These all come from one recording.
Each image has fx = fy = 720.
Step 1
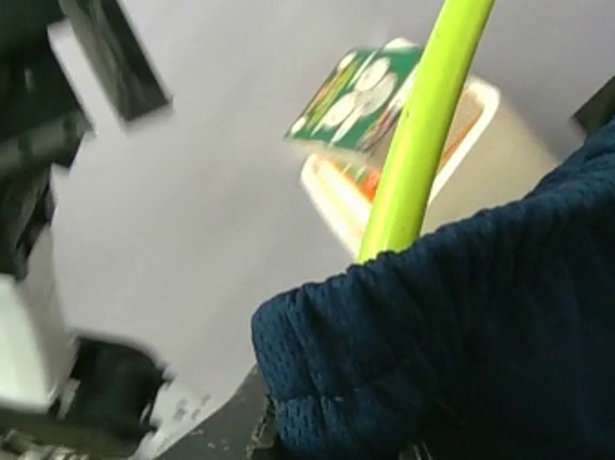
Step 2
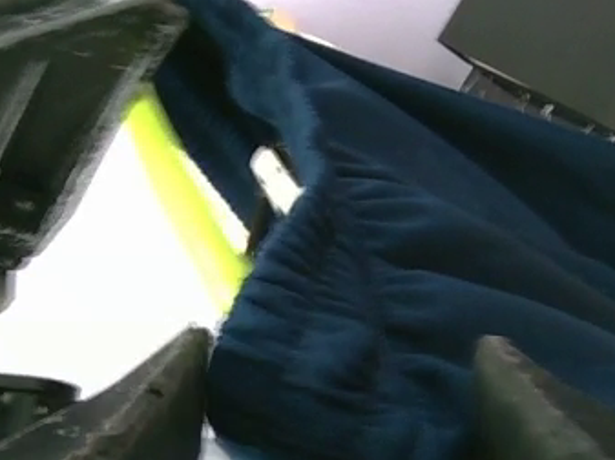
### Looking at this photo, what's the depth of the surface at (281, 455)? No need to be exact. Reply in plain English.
13 centimeters, roughly.

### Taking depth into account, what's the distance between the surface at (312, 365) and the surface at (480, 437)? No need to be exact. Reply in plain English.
It's about 4 centimeters.

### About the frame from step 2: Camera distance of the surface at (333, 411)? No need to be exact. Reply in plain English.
13 centimeters or so.

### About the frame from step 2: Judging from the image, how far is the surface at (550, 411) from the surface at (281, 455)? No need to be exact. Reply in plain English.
Somewhere around 5 centimeters.

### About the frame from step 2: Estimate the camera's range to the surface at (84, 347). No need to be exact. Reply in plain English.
I'd estimate 88 centimeters.

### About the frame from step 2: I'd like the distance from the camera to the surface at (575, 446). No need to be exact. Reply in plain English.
Roughly 8 centimeters.

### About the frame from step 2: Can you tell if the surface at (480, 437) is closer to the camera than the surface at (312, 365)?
yes

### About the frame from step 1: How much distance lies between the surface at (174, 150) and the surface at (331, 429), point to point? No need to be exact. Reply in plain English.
My estimate is 79 centimeters.

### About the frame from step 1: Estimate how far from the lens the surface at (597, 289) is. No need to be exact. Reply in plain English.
Roughly 13 centimeters from the viewpoint.

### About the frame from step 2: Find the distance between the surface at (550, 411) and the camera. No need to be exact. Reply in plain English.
It's about 9 centimeters away.

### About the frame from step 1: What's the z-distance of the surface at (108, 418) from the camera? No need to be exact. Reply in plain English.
Around 60 centimeters.

